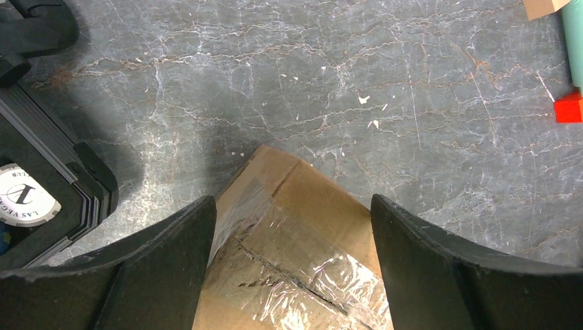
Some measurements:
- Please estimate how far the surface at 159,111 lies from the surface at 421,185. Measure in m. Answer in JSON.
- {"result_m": 0.247}
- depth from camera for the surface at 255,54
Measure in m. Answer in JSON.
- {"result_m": 0.237}
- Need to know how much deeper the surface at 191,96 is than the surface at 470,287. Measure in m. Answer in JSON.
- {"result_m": 0.164}
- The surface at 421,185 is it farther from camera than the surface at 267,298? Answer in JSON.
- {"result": true}
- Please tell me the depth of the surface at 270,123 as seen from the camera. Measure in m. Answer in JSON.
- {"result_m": 0.248}
